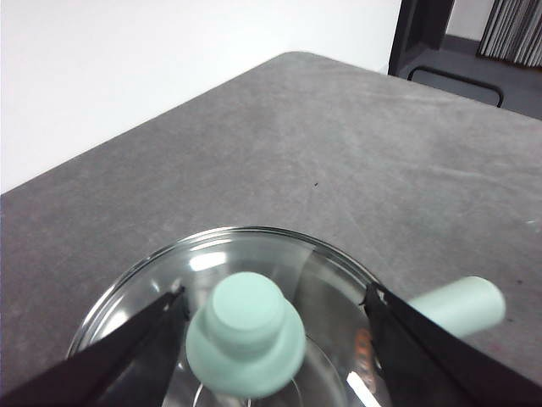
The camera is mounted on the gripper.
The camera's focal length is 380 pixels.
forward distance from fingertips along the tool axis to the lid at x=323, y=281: 78 millimetres
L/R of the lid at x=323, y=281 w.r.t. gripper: right
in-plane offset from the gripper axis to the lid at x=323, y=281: right 24 millimetres, down 43 millimetres
